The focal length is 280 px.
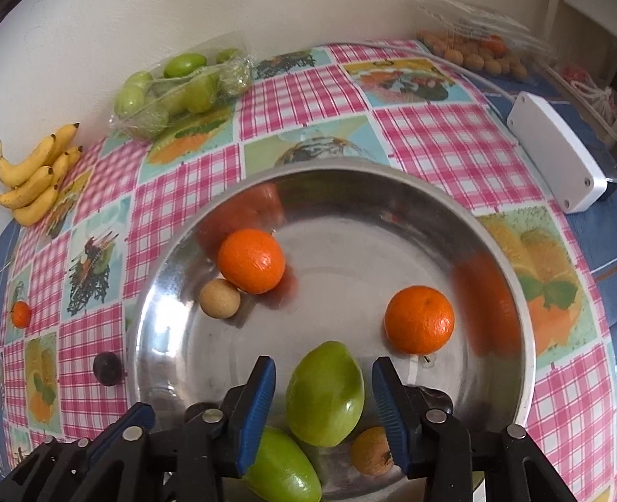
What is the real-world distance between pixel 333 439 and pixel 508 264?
0.128 m

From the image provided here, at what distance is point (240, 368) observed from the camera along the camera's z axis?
0.158 m

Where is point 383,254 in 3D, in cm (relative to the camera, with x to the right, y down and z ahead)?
(4.7, 0.2, 17.0)

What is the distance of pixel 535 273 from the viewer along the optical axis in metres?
0.146

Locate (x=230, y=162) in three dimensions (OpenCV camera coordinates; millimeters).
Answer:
(-69, -80, 234)

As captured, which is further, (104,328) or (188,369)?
(104,328)

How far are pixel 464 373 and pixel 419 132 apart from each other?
0.635ft

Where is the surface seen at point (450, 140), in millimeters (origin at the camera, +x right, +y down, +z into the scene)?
(120, -100, 206)

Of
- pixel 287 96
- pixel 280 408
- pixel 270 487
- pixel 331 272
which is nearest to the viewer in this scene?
pixel 270 487

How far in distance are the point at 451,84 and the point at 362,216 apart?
0.217 metres

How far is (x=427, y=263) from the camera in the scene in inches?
6.29

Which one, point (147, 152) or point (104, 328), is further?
point (147, 152)

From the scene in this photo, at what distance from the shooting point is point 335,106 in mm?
243

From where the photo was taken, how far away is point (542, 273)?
0.477ft

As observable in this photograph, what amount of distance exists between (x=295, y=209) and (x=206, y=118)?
193 millimetres

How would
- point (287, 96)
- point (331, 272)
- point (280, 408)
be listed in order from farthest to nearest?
point (287, 96) → point (331, 272) → point (280, 408)

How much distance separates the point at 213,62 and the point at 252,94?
0.093 metres

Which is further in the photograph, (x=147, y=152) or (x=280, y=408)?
(x=147, y=152)

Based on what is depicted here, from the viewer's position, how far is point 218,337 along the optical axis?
0.168m

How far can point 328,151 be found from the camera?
0.219 m

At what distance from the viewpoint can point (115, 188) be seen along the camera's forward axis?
26.5 cm

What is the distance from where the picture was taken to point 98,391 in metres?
0.167

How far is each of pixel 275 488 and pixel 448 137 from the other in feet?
0.913
